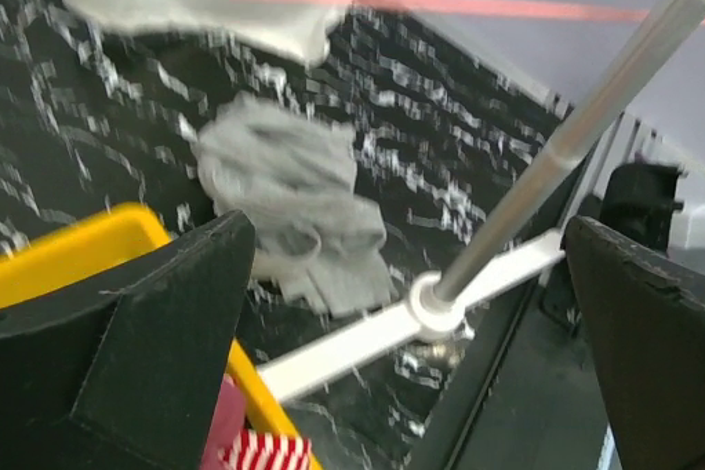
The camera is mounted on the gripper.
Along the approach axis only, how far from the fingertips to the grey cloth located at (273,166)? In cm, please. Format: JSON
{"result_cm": 21.1}

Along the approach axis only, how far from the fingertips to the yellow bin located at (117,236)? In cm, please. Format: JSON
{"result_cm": 14.0}

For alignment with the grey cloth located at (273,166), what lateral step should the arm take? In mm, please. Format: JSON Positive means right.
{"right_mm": -123}

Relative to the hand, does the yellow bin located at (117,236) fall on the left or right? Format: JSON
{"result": "left"}

